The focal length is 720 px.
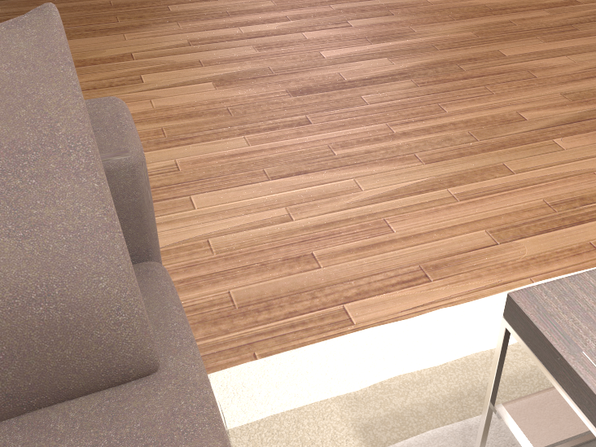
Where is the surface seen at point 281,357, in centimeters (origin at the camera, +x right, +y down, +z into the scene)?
(-4, 35, 189)

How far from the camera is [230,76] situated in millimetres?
3280

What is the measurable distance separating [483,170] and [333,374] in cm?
114

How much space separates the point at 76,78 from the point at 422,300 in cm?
124

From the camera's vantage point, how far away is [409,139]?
9.22ft

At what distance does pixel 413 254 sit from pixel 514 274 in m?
0.31

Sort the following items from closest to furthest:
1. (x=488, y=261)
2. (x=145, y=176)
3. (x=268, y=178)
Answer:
(x=145, y=176)
(x=488, y=261)
(x=268, y=178)

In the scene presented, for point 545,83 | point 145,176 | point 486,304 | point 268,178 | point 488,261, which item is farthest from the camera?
point 545,83

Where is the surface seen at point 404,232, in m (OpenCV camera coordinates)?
(0.34, 0.03, 2.32)

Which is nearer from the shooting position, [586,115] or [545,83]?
[586,115]

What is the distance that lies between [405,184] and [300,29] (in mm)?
1519

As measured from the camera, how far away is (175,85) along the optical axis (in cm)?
321

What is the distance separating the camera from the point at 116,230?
3.47ft

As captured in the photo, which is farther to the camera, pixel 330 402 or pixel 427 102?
pixel 427 102

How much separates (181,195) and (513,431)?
1.48 metres

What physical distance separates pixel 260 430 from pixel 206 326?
387 mm

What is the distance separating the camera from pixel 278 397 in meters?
1.78

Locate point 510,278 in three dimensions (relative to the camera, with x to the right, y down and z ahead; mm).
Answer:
(638, 166, 2132)

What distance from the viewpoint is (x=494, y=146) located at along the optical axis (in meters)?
2.76

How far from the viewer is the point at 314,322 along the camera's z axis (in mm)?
1999

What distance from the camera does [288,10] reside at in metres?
3.96

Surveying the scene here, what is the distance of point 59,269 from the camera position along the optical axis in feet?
3.27
